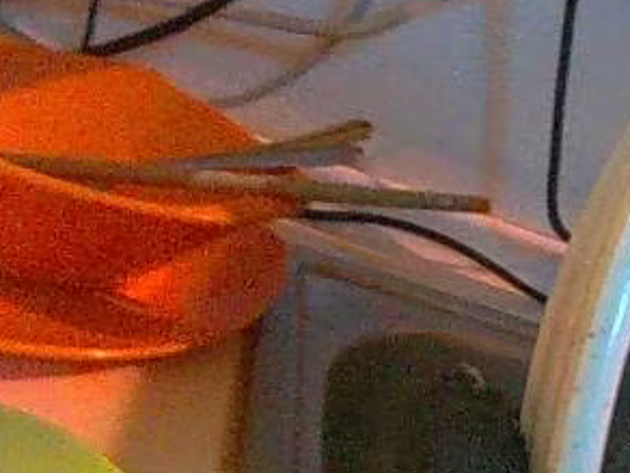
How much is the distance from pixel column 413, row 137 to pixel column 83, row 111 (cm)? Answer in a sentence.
Going straight from pixel column 413, row 137 to pixel column 83, row 111 covers 18.8 cm.
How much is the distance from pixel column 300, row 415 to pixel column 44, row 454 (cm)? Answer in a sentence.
Going straight from pixel column 300, row 415 to pixel column 44, row 454 covers 11.3 cm.
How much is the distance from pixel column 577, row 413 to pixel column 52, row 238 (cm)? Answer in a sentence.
Going straight from pixel column 577, row 413 to pixel column 52, row 238 covers 26.6 cm.
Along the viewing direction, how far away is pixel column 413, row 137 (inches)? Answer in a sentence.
The camera sees pixel column 413, row 137 at a depth of 20.7 in.
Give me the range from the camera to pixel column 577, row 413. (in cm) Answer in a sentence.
Along the camera's viewing axis, pixel column 577, row 413 is 6.5 cm out.
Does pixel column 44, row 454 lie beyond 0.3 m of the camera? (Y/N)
N
